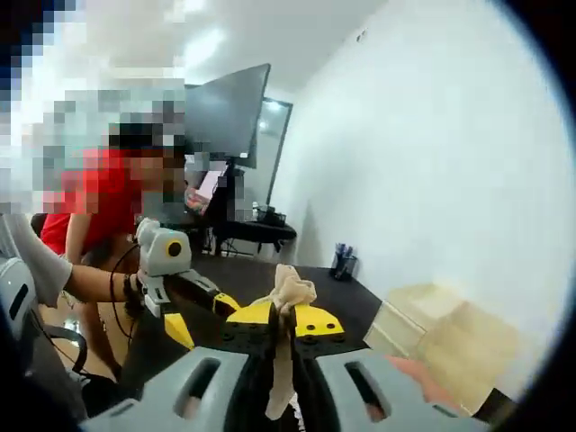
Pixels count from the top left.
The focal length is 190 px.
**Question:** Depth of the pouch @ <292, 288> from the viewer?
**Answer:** 11.0cm

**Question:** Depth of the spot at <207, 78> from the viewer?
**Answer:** 193.2cm

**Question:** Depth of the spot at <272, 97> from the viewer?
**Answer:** 236.8cm

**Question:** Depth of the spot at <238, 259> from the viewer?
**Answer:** 71.1cm

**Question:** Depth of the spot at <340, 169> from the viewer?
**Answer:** 102.6cm

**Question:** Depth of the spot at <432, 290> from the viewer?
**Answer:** 35.8cm

